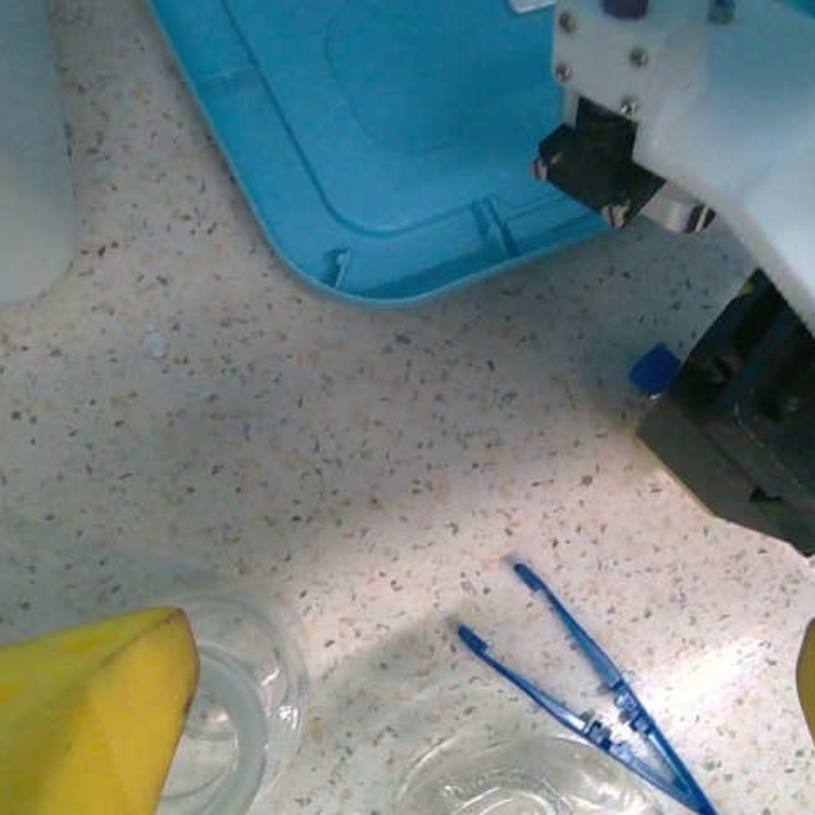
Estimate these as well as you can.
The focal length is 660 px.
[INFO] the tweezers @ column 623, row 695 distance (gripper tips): 13.0 cm
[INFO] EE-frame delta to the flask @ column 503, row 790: Right by 0.3 cm; down by 11.3 cm; forward by 5.2 cm
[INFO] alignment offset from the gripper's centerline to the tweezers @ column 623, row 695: Right by 4.0 cm; down by 9.9 cm
